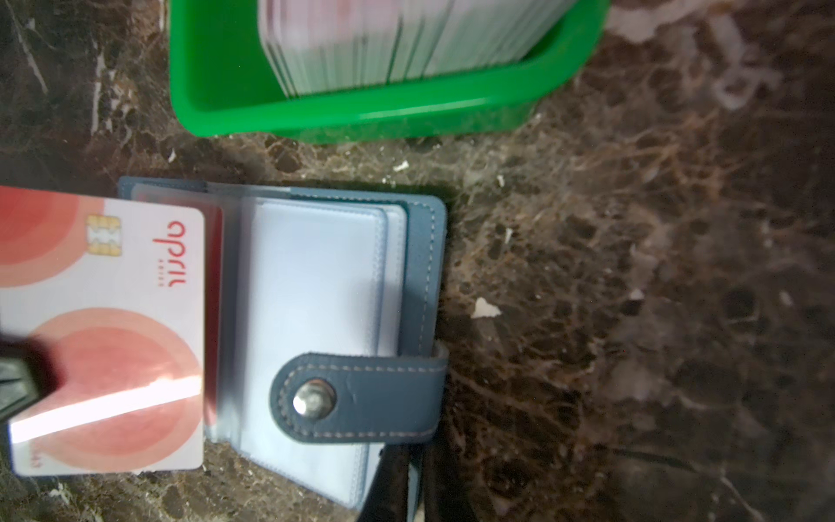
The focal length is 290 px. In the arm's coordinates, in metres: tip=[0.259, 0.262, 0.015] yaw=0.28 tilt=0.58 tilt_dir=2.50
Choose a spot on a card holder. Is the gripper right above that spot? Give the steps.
Card holder: at (332, 254)
Going straight down, the gripper lands at: (420, 427)
Gap right in the picture ≈ -0.024 m
Gap up in the picture ≈ 0.055 m
Picture right, in the arm's axes = (cos(yaw), sin(yaw)) = (cos(0.28), sin(0.28)) = (0.961, 0.276)
Picture up, in the arm's axes = (-sin(yaw), cos(yaw)) = (-0.276, 0.961)
Move = gap right * picture right + gap up * picture up = -0.024 * (0.961, 0.276) + 0.055 * (-0.276, 0.961) = (-0.038, 0.046) m
Target = tip + move = (0.259, 0.262) + (-0.038, 0.046) = (0.221, 0.308) m
Length of the move = sqrt((-0.038)^2 + 0.046^2) = 0.060 m
Lined up (within 0.02 m)? 0.060 >= 0.02, so no
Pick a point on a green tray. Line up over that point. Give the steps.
Green tray: at (227, 96)
Going straight down, the gripper lands at: (420, 427)
Gap right in the picture ≈ -0.041 m
Gap up in the picture ≈ 0.093 m
Picture right, in the arm's axes = (cos(yaw), sin(yaw)) = (cos(0.28), sin(0.28)) = (0.961, 0.276)
Picture up, in the arm's axes = (-sin(yaw), cos(yaw)) = (-0.276, 0.961)
Move = gap right * picture right + gap up * picture up = -0.041 * (0.961, 0.276) + 0.093 * (-0.276, 0.961) = (-0.065, 0.078) m
Target = tip + move = (0.259, 0.262) + (-0.065, 0.078) = (0.194, 0.340) m
Length of the move = sqrt((-0.065)^2 + 0.078^2) = 0.102 m
Lined up already (within 0.02 m)? 0.102 >= 0.02, so no
